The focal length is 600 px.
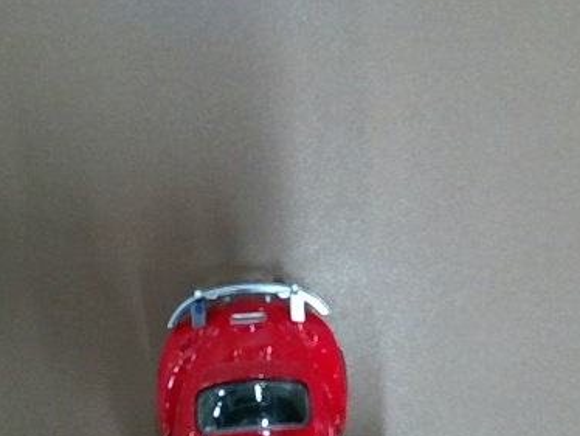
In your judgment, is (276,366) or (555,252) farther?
(555,252)

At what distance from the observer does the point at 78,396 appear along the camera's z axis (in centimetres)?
15.3

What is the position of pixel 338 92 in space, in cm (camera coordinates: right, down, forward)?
(1.3, -3.4, 16.7)

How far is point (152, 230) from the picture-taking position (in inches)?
6.25

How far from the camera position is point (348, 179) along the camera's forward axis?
6.55 inches

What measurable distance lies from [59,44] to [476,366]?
0.142 m

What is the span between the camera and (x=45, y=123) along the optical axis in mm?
156

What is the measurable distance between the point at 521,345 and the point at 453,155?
58mm

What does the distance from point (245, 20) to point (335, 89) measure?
30 mm

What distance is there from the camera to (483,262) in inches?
6.69

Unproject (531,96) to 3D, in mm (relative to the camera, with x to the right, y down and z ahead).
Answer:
(69, -35, 175)

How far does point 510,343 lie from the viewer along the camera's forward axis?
17.0cm

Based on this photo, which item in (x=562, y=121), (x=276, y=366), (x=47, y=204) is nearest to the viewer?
(x=276, y=366)

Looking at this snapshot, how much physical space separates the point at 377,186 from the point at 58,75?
0.088 m

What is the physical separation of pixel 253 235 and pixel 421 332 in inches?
2.15

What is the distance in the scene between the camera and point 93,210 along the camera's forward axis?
157 mm

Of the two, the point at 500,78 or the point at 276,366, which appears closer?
the point at 276,366

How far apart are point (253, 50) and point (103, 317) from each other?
0.081 meters

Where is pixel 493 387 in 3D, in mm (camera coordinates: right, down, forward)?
(59, 49, 169)

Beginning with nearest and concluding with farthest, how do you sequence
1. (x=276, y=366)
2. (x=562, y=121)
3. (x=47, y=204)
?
1. (x=276, y=366)
2. (x=47, y=204)
3. (x=562, y=121)

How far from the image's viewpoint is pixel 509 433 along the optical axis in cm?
16.9

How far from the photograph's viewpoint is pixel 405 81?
17.0cm
